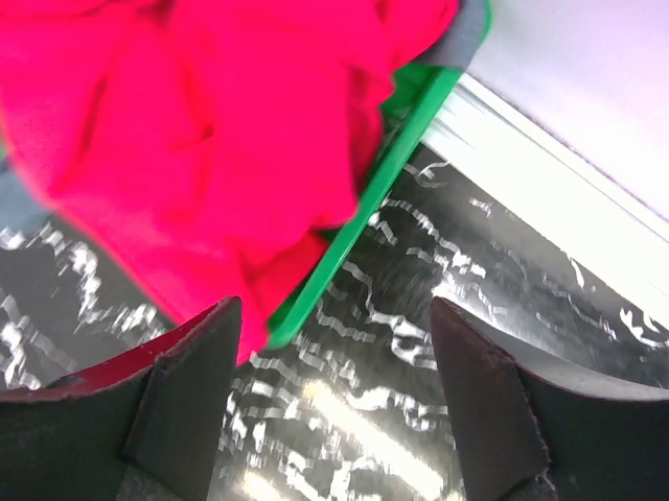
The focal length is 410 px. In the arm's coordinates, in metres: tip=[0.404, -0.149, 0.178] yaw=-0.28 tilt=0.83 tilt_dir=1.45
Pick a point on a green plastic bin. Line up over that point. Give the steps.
Green plastic bin: at (349, 235)
Going straight down, the gripper lands at: (373, 269)
Offset right in the picture ≈ -0.008 m
Offset up in the picture ≈ 0.026 m
Picture right, in the arm's axes = (cos(yaw), sin(yaw)) = (cos(-0.28), sin(-0.28)) = (0.961, -0.276)
Picture up, in the arm's axes = (-sin(yaw), cos(yaw)) = (0.276, 0.961)
Move = offset right · picture right + offset up · picture up = -0.008 · (0.961, -0.276) + 0.026 · (0.276, 0.961) = (-0.001, 0.027) m
Goal = tip + move = (0.404, -0.149) + (-0.001, 0.027) = (0.403, -0.122) m
Length of the move = √((-0.001)² + 0.027²) = 0.027 m
Lined up already (within 0.02 m)? 0.027 ≥ 0.02, so no
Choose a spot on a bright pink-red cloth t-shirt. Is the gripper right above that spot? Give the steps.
Bright pink-red cloth t-shirt: at (209, 136)
Going straight down, the gripper lands at: (373, 269)
Offset right in the picture ≈ -0.079 m
Offset up in the picture ≈ 0.080 m
Picture right, in the arm's axes = (cos(yaw), sin(yaw)) = (cos(-0.28), sin(-0.28)) = (0.961, -0.276)
Picture up, in the arm's axes = (-sin(yaw), cos(yaw)) = (0.276, 0.961)
Move = offset right · picture right + offset up · picture up = -0.079 · (0.961, -0.276) + 0.080 · (0.276, 0.961) = (-0.054, 0.099) m
Goal = tip + move = (0.404, -0.149) + (-0.054, 0.099) = (0.350, -0.050) m
Length of the move = √((-0.054)² + 0.099²) = 0.113 m
Lined up (within 0.02 m)? 0.113 ≥ 0.02, so no
